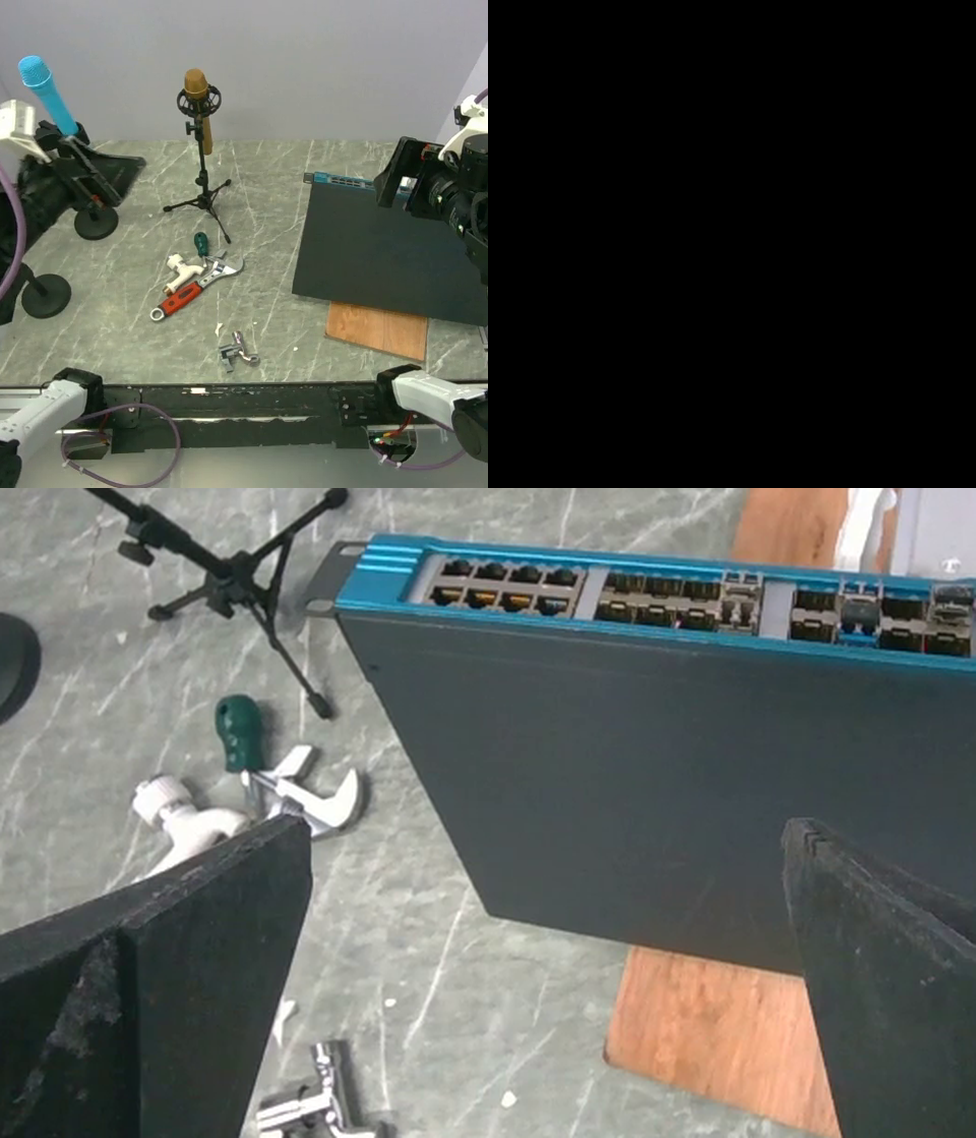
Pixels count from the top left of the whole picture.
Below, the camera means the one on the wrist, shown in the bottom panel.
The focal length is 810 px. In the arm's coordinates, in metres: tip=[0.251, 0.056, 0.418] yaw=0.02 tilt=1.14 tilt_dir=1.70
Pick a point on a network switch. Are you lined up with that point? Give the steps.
Network switch: at (885, 767)
Where the gripper would land if lowered vertically: (695, 901)
Error right in the picture ≈ 0.085 m
Error up in the picture ≈ 0.041 m
Picture right, in the arm's axes = (cos(yaw), sin(yaw)) = (cos(0.02), sin(0.02)) = (1.000, 0.020)
Picture up, in the arm's axes = (-sin(yaw), cos(yaw)) = (-0.020, 1.000)
Move = error right × picture right + error up × picture up = 0.085 × (1.000, 0.020) + 0.041 × (-0.020, 1.000) = (0.084, 0.043) m
Goal = tip + move = (0.251, 0.056) + (0.084, 0.043) = (0.335, 0.099) m
Length of the move = √(0.084² + 0.043²) = 0.094 m
Lined up (within 0.02 m)? 0.094 ≥ 0.02, so no
